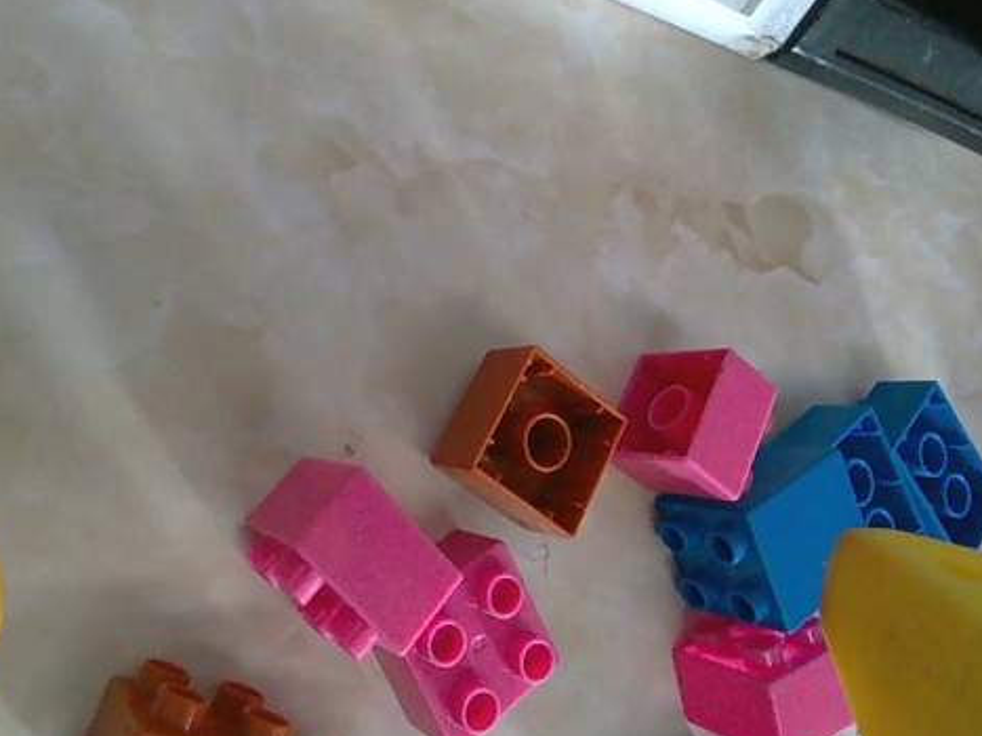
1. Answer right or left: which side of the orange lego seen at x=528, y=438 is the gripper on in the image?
left
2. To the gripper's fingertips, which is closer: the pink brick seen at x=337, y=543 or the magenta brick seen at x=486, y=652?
the pink brick
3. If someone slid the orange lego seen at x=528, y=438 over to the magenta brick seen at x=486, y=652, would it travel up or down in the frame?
down
